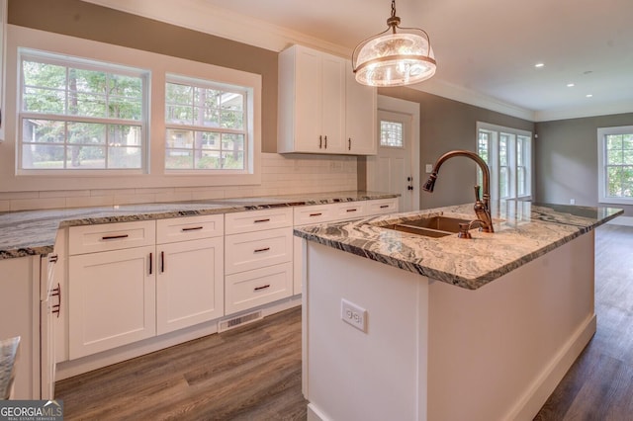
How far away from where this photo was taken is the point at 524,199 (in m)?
7.89

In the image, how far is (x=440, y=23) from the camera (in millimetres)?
3250

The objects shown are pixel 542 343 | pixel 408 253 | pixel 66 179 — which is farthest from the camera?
pixel 66 179

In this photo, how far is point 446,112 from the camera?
5.46m

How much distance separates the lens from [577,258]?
2189 millimetres

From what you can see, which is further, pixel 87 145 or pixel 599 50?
pixel 599 50

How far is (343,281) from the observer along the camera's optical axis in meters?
1.39

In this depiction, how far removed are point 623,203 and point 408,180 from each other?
5549 millimetres

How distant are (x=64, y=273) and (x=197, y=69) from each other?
6.31ft

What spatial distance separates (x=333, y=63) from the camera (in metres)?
3.49

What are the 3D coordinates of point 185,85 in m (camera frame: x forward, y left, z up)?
(3.00, 1.16, 1.11)

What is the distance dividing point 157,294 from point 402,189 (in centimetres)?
358

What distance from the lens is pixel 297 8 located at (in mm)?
2986

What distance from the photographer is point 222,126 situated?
10.6ft

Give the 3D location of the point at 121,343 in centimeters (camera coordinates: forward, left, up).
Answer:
(213, 123, -84)

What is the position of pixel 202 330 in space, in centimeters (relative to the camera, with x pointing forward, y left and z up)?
(251, 84, -89)

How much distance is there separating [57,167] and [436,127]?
15.8 feet

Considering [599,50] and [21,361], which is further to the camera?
[599,50]

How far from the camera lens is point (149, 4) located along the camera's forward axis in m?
2.69

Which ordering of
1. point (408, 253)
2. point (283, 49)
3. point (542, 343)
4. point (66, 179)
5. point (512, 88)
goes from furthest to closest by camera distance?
point (512, 88)
point (283, 49)
point (66, 179)
point (542, 343)
point (408, 253)

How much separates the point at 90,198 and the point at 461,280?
2.64m

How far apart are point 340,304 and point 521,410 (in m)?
1.01

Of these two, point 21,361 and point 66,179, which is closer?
point 21,361
